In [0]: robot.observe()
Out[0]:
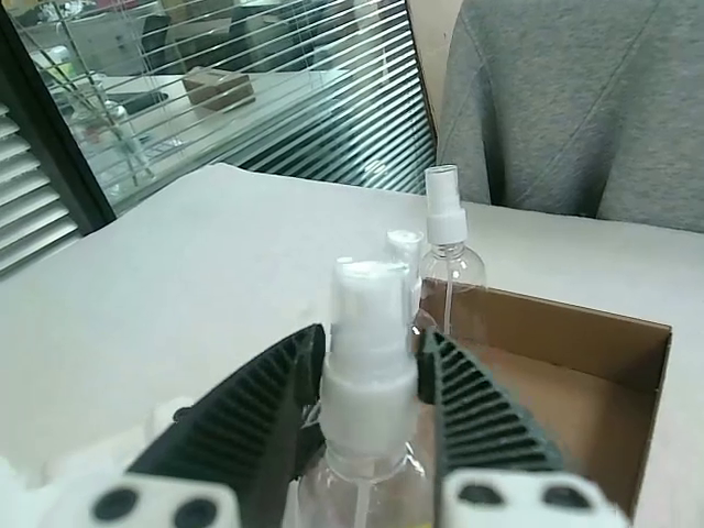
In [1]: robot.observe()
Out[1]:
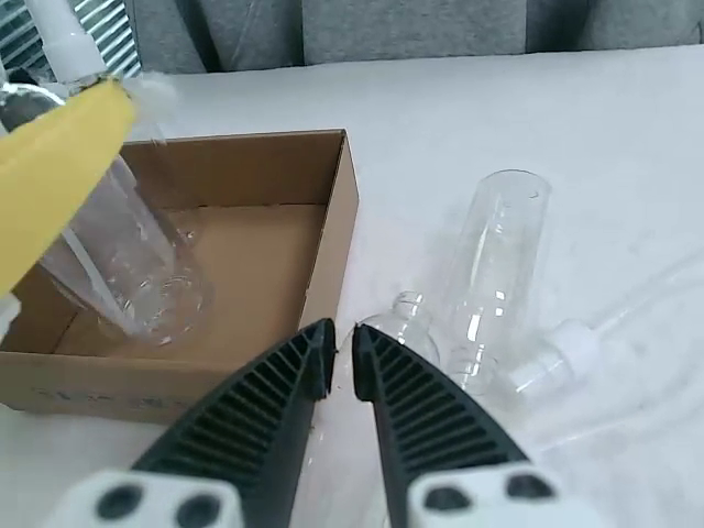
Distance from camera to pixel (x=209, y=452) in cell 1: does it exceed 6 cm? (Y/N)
Y.
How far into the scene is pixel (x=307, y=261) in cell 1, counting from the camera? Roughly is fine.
28 cm.
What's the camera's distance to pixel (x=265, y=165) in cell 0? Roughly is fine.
96 cm.
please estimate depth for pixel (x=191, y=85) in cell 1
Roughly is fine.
45 cm.
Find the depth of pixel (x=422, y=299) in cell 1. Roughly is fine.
26 cm.
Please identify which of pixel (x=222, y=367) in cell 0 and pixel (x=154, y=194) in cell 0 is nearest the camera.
Pixel (x=222, y=367) in cell 0.
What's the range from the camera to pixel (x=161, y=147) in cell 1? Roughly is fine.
29 cm.
